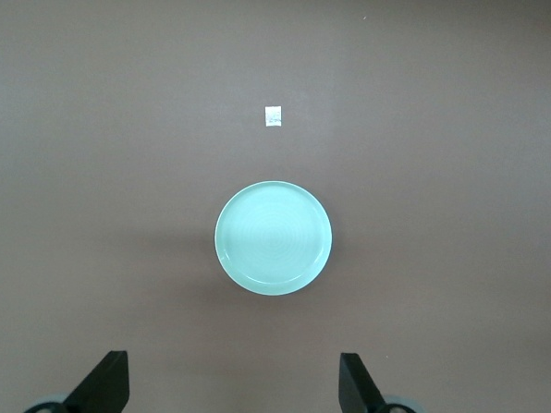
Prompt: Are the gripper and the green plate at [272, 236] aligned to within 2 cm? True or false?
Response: False

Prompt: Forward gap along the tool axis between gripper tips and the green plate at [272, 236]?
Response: ~41.9 cm

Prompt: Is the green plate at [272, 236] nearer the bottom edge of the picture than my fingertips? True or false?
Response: False

